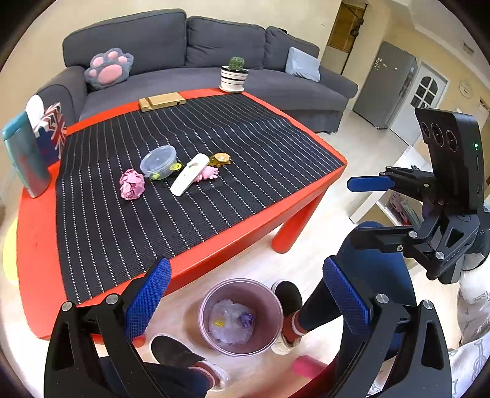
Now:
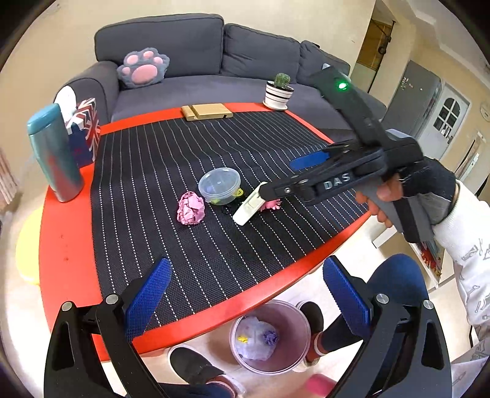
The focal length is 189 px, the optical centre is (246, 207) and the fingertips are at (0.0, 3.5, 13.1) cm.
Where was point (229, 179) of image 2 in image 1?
[165, 155]
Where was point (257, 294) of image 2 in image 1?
[189, 259]
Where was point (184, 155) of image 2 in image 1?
[135, 141]
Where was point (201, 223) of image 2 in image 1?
[141, 198]
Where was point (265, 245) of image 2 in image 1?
[199, 212]
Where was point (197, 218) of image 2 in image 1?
[136, 192]
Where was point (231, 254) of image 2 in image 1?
[166, 223]
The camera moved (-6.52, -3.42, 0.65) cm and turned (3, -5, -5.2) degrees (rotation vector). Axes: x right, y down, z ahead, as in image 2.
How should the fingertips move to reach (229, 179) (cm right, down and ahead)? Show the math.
In image 1: (165, 155)
Lens distortion: too large to triangulate
Depth ~ 26.2 cm
Right of the camera = (x - centre x) * depth / focal length = (229 - 246) * 26.2 / 189 = -2.4 cm
Down from the camera = (y - centre y) * depth / focal length = (179 - 207) * 26.2 / 189 = -3.9 cm
Offset = (right, down, depth) - fingertips = (-2.4, -3.9, 26.2) - (0.0, 3.5, 13.1) = (-2.4, -7.4, 13.1) cm
If I closed now, would that point be between the fingertips? no
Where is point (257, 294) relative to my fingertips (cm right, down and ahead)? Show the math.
In image 1: (189, 259)
Lens distortion: too large to triangulate
Depth ~ 19.8 cm
Right of the camera ~ 1.2 cm
Down from the camera ~ 10.0 cm
Offset = (right, down, depth) - fingertips = (1.2, 10.0, 19.8) - (0.0, 3.5, 13.1) = (1.2, 6.5, 6.7) cm
If I closed now, would that point be between the fingertips? no
